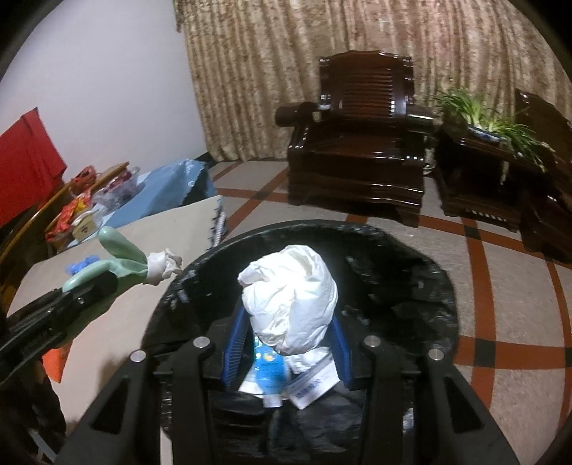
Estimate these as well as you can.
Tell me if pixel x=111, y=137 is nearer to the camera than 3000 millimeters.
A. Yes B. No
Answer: A
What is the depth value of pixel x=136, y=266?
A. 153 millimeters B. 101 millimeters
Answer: A
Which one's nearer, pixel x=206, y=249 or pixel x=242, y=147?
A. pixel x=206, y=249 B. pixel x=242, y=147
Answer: A
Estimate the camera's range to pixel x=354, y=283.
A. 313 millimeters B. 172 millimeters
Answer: A
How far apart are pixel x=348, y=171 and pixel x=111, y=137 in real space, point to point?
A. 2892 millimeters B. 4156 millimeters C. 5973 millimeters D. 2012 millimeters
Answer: D
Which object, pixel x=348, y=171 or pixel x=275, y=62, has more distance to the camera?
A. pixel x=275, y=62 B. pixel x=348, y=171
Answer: A
